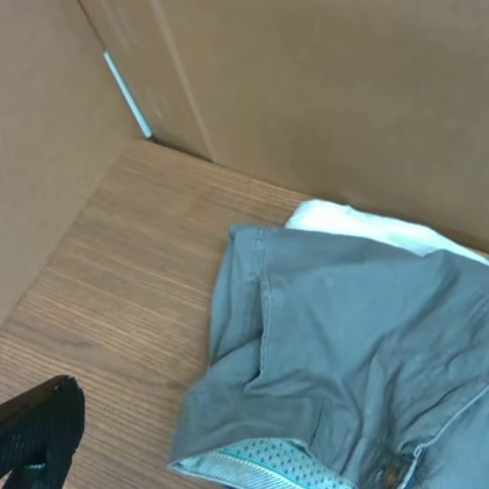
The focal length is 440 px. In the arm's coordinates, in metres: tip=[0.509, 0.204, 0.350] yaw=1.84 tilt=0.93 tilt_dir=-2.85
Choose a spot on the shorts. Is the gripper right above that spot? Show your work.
Shorts: at (382, 355)
Where the gripper would land: (299, 450)
Gap right in the image: about 0.068 m
Gap up in the image: about 0.074 m
Image right, in the arm's axes = (cos(yaw), sin(yaw)) = (cos(1.84), sin(1.84)) = (-0.266, 0.964)
Image up, in the arm's axes = (-sin(yaw), cos(yaw)) = (-0.964, -0.266)
Move = gap right * image right + gap up * image up = 0.068 * (-0.266, 0.964) + 0.074 * (-0.964, -0.266) = (-0.089, 0.046) m
New position = tip + move = (0.509, 0.204) + (-0.089, 0.046) = (0.420, 0.250) m
Distance to move = sqrt((-0.089)^2 + 0.046^2) = 0.100 m
Lined up (within 0.02 m)? 0.100 >= 0.02, so no
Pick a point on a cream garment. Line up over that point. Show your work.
Cream garment: at (389, 230)
Where the gripper would land: (299, 450)
Gap right in the image: about 0.088 m
Gap up in the image: about 0.202 m
Image right, in the arm's axes = (cos(yaw), sin(yaw)) = (cos(1.84), sin(1.84)) = (-0.266, 0.964)
Image up, in the arm's axes = (-sin(yaw), cos(yaw)) = (-0.964, -0.266)
Move = gap right * image right + gap up * image up = 0.088 * (-0.266, 0.964) + 0.202 * (-0.964, -0.266) = (-0.218, 0.031) m
New position = tip + move = (0.509, 0.204) + (-0.218, 0.031) = (0.291, 0.235) m
Distance to move = sqrt((-0.218)^2 + 0.031^2) = 0.220 m
Lined up already (within 0.02 m)? 0.220 >= 0.02, so no
